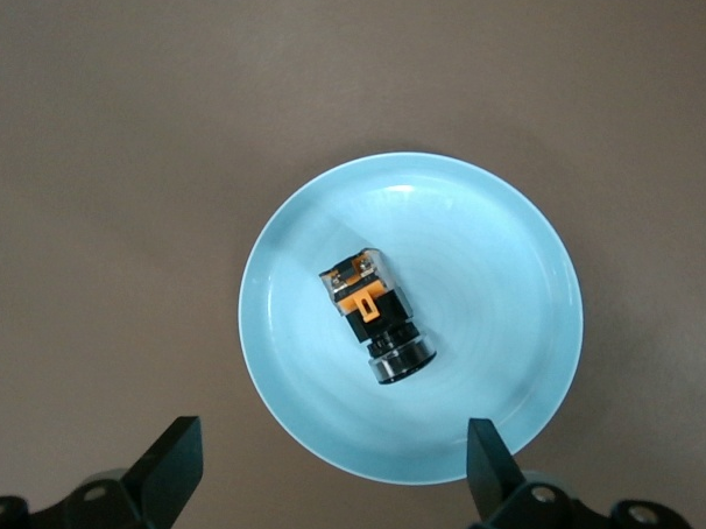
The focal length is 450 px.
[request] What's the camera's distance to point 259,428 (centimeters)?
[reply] 28.8cm.
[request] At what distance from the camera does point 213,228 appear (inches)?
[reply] 10.8in.
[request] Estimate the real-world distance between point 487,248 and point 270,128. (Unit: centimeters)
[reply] 14.0cm.
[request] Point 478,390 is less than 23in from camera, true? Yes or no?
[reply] Yes.
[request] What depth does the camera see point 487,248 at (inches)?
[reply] 9.6in.
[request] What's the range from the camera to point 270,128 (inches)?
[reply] 10.3in.
